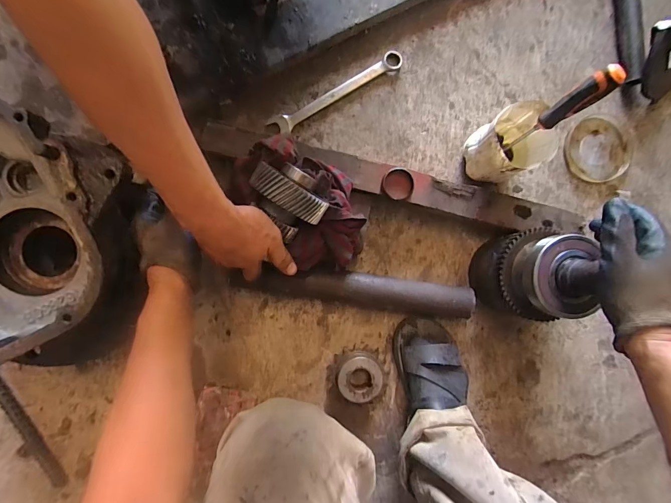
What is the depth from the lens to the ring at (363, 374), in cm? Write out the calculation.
Edge pixels: (360, 351), (360, 404)
Physical size across the line of sight: about 8.5 cm
Apparent size = 404 - 351 = 53 px
Focal length: about 360 px
Depth = focal length * physical size / apparent size = 360 * 8.5 / 53 = 57.7 cm
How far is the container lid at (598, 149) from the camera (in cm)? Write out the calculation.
Edge pixels: (563, 150), (632, 150)
Physical size across the line of sight: about 12.4 cm
Apparent size = 632 - 563 = 69 px
Depth = focal length * physical size / apparent size = 360 * 12.4 / 69 = 64.7 cm
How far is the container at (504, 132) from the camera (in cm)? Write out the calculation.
Edge pixels: (464, 171), (558, 132)
Physical size across the line of sight: about 15.8 cm
Apparent size = sqrt((558 - 464)^2 + (171 - 132)^2) = 102 px
Depth = focal length * physical size / apparent size = 360 * 15.8 / 102 = 55.8 cm
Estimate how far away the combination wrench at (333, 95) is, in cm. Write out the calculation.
Edge pixels: (278, 127), (402, 56)
Physical size across the line of sight: about 23.5 cm
Apparent size = sqrt((402 - 278)^2 + (127 - 56)^2) = 143 px
Depth = focal length * physical size / apparent size = 360 * 23.5 / 143 = 59.2 cm
